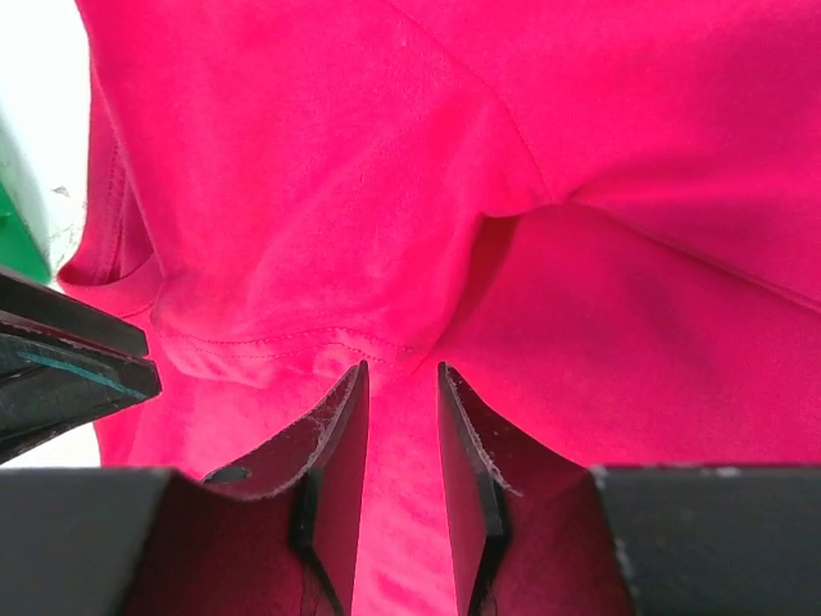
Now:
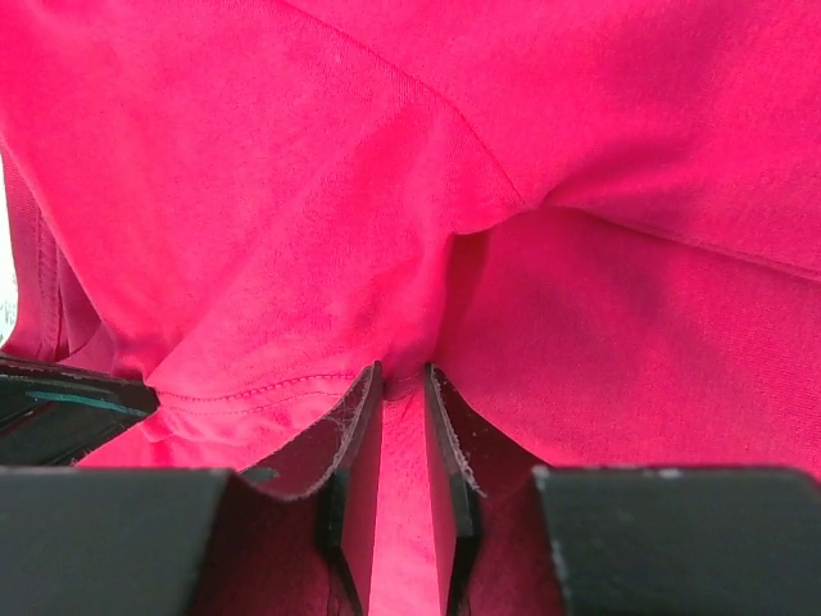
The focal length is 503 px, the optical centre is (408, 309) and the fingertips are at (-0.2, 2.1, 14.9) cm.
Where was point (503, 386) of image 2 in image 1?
[506, 366]
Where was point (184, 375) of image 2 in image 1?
[217, 318]
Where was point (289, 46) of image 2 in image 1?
[361, 25]
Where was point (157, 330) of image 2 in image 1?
[202, 269]
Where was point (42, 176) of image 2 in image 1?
[124, 114]
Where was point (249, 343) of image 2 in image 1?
[286, 293]
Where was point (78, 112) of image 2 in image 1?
[164, 59]
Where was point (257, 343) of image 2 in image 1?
[293, 294]
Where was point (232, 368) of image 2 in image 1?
[266, 315]
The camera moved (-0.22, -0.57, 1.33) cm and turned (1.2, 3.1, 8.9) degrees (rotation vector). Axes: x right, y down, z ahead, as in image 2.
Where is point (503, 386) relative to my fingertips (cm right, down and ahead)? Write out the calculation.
Same point in image 1: (506, 366)
Lens distortion: small
With the camera's turn undone = (506, 366) rotated by (-1.2, -3.1, -8.9) degrees = (487, 362)
Parallax in y = 362 − 386 = -24 px
Pixels from centre = 362 − 309 = 53 px
Depth = (focal length × move down − pixels from centre × move ahead) / parallax = (503 × (-0.57) − 53 × 1.33) / (-24) = (-286.71 − 70.49) / (-24) = -357.2 / (-24) = 14.9 cm
Right of the camera = (x − centre x) × depth / focal length = (503 − 408) × 14.9 / 503 = 2.8 cm
Down from the camera = (y − centre y) × depth / focal length = (386 − 309) × 14.9 / 503 = 2.3 cm
From the fingertips = (right, down, depth) − fingertips = (2.8, 2.3, 14.9) − (-0.2, 2.1, 14.9) = (3.0, 0.2, 0.0) cm
Would the fingertips close on that exact spot? maybe
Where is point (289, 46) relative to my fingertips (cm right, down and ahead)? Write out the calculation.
Same point in image 1: (361, 25)
Lens distortion: small
With the camera's turn undone = (361, 25) rotated by (-1.2, -3.1, -8.9) degrees = (292, 49)
Parallax in x = 292 − 289 = 3 px, too small to triangulate
Depth ≈ 13.6 cm
Right of the camera = (x − centre x) × depth / focal length = (289 − 408) × 13.6 / 503 = -3.2 cm
Down from the camera = (y − centre y) × depth / focal length = (46 − 309) × 13.6 / 503 = -7.1 cm
From the fingertips = (right, down, depth) − fingertips = (-3.2, -7.1, 13.6) − (-0.2, 2.1, 14.9) = (-3.0, -9.2, -1.3) cm
Would the fingertips close on that exact spot? no
